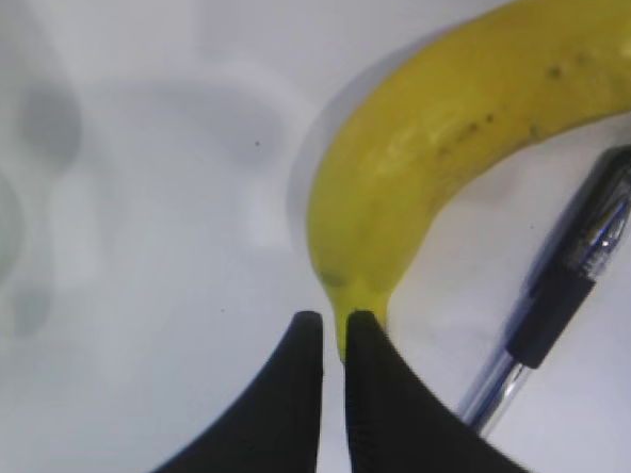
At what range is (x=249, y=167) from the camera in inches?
6.77

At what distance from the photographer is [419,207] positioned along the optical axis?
0.141 meters

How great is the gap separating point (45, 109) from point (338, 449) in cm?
15.8

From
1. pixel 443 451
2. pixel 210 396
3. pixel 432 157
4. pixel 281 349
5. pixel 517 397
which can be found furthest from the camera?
pixel 210 396

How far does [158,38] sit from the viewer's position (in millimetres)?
174

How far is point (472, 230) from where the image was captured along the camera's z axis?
15.4cm

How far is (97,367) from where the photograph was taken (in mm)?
204

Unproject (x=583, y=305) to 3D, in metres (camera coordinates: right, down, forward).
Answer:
(0.075, 0.019, 0.148)

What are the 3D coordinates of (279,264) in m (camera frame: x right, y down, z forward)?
(-0.012, 0.009, 0.174)

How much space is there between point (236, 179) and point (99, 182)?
0.053 meters

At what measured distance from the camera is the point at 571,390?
6.01 inches

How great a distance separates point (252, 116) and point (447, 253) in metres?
0.075

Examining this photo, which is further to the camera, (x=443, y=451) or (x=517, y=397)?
(x=517, y=397)

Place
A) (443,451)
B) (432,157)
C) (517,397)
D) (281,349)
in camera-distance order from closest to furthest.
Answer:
(443,451) → (281,349) → (432,157) → (517,397)

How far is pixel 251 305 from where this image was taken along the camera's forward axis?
180 millimetres

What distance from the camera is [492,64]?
0.124m

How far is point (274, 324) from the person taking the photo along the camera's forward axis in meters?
0.179

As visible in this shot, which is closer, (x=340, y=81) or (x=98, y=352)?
(x=340, y=81)

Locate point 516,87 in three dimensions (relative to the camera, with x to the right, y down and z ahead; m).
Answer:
(0.047, -0.035, 0.122)

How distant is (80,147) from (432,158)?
0.128 meters

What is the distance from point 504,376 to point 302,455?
0.104m

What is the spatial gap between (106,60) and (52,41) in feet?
0.075
